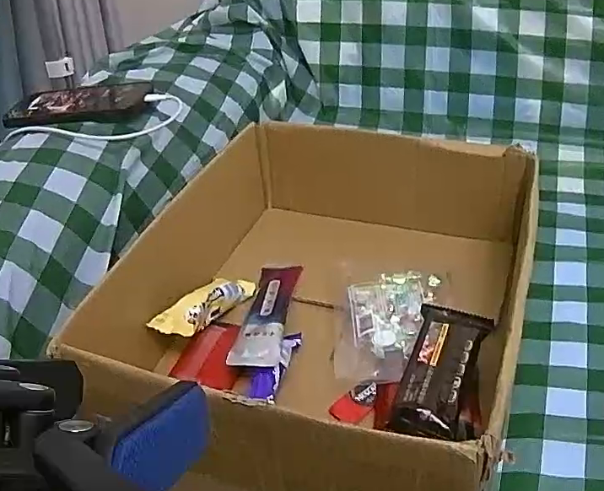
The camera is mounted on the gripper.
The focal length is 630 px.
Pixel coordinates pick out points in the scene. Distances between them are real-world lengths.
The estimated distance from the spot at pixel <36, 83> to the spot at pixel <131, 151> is 21.0 inches.
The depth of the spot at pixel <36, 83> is 39.0 inches.
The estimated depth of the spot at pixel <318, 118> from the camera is 34.4 inches.
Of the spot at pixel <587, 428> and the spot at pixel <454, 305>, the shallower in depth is the spot at pixel <587, 428>.
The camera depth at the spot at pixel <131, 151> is 23.0 inches.
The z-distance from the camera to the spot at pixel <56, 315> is 18.8 inches.
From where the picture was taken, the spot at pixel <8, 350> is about 16.9 inches away.
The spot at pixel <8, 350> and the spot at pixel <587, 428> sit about 17.4 inches from each other.
